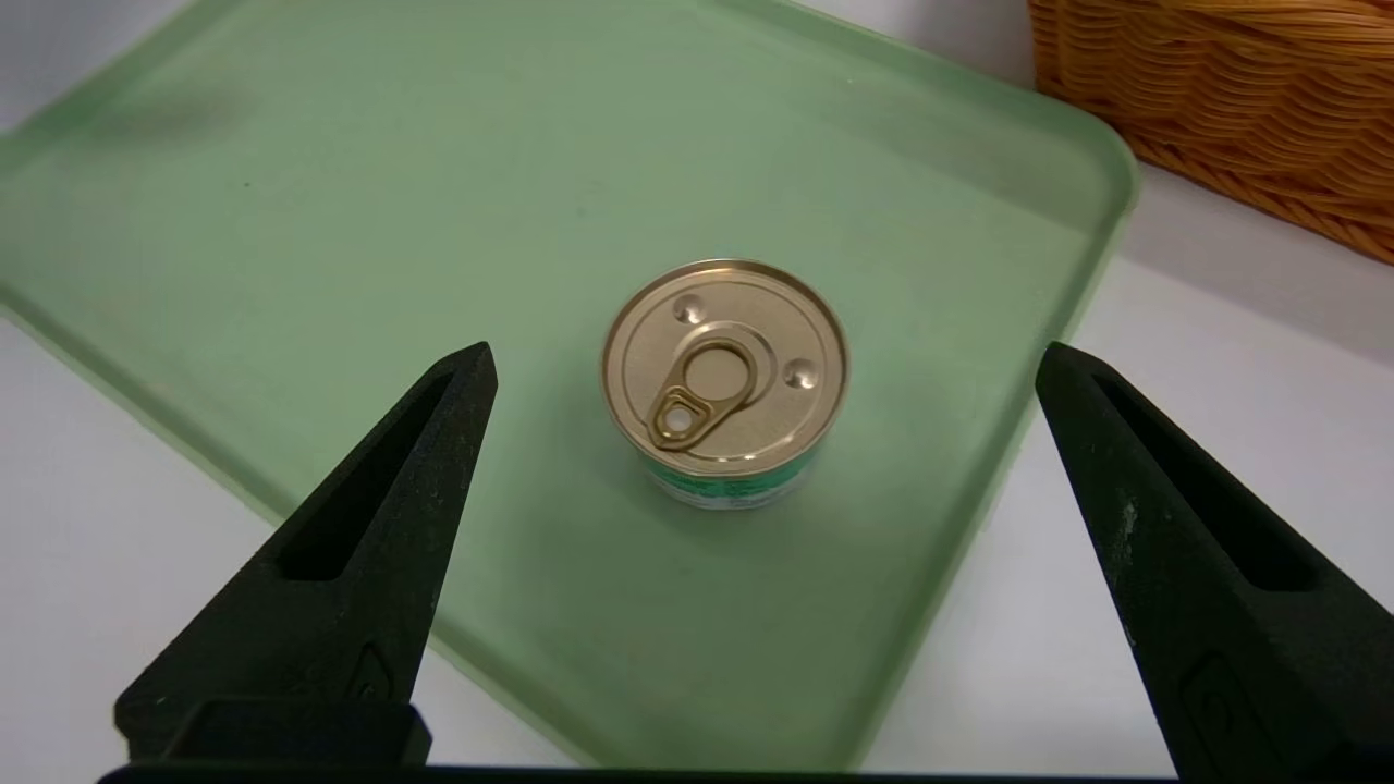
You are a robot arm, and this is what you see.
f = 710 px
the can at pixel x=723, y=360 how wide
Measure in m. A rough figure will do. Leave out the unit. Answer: 0.06
